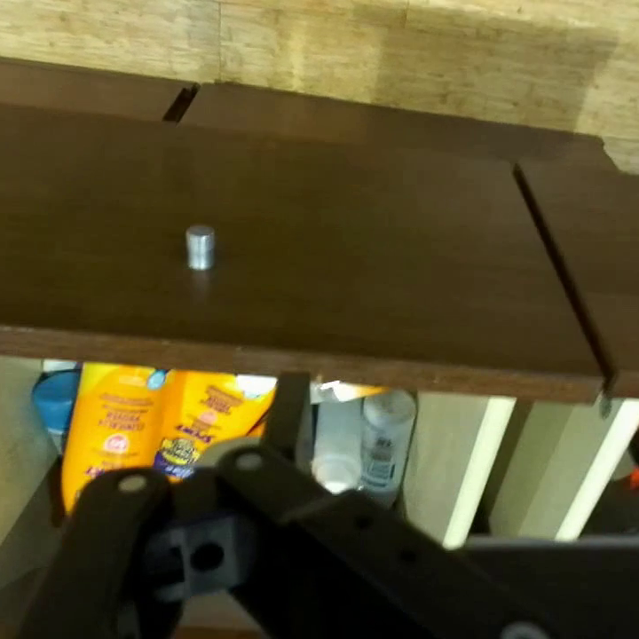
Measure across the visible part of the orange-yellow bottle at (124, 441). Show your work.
Real span ≈ 5.7 cm
Edge pixels: (69, 431), (157, 448)
Apparent span = √((157 − 69)² + (448 − 431)²) = 90 px
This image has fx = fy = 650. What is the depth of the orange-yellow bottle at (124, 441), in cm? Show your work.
Depth = focal length × real span ÷ apparent span = 650 × 5.7 ÷ 90 = 41.2 cm
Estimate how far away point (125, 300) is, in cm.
27.0
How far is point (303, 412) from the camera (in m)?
0.137
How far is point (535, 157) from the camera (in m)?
1.088
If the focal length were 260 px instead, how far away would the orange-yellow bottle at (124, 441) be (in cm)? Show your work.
Depth = focal length × real span ÷ apparent span = 260 × 5.7 ÷ 90 = 16.5 cm
